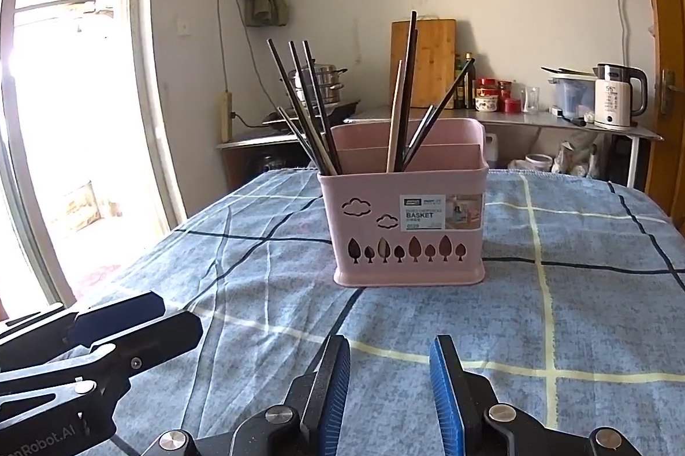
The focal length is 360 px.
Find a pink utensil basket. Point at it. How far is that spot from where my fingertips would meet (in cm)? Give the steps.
Where the fingertips would meet: pixel (389, 355), depth ~ 12.9 cm
Pink utensil basket: pixel (410, 228), depth ~ 31.0 cm
Forward = object depth - fingertip depth = 31.0 - 12.9 = 18.1 cm
Right of the fingertips ~ 1.9 cm
Down from the fingertips ~ -6.2 cm
Distance = sqrt(forward**2 + right**2 + down**2) = sqrt(18.1**2 + 1.9**2 + (-6.2)**2) = 19.2 cm
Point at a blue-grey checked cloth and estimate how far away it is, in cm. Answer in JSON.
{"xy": [596, 319], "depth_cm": 25.3}
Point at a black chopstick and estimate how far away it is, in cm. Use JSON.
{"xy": [326, 129], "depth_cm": 31.5}
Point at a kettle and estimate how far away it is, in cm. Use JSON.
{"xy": [612, 87], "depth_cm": 93.8}
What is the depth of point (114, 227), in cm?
265.1
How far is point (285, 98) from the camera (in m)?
1.79
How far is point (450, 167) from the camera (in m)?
0.32
